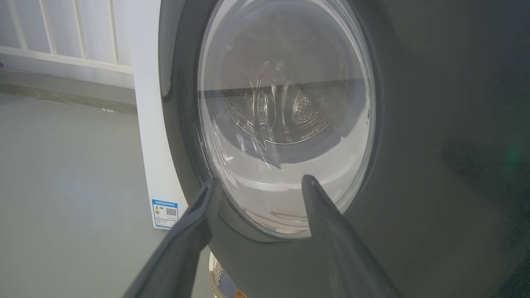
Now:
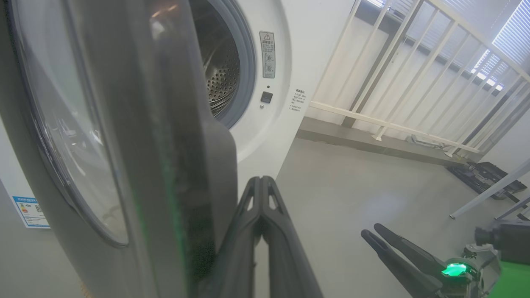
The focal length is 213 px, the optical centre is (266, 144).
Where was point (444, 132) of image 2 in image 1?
out of view
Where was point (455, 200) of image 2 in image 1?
out of view
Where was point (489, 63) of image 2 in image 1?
out of view
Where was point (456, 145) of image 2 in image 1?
out of view
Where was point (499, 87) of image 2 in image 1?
out of view
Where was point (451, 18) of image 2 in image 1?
out of view
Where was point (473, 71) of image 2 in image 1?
out of view
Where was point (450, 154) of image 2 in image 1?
out of view
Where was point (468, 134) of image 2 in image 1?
out of view
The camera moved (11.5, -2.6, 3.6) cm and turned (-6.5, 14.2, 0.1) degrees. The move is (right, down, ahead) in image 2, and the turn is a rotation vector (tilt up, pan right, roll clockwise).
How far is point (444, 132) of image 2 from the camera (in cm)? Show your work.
In image 1: out of view, so can't triangulate
Depth ≈ 166.6 cm
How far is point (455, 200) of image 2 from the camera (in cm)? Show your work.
In image 1: out of view, so can't triangulate
Depth ≈ 132.2 cm
